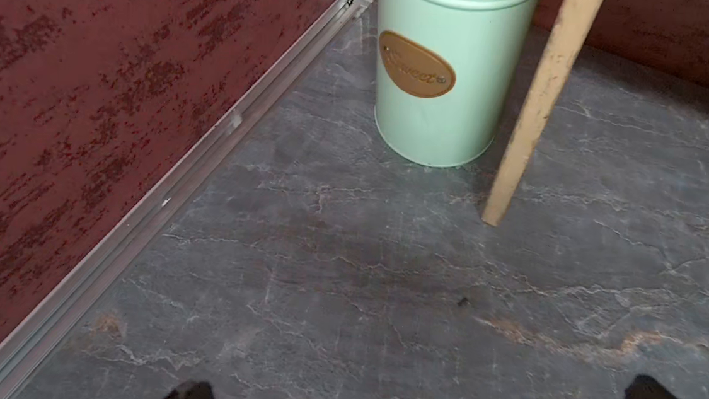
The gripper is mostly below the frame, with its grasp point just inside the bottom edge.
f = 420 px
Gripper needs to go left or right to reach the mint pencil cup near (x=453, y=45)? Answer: right
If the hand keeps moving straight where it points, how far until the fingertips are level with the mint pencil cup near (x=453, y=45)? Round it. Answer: 0.19 metres
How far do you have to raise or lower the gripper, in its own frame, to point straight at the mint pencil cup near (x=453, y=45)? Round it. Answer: 0.03 metres up
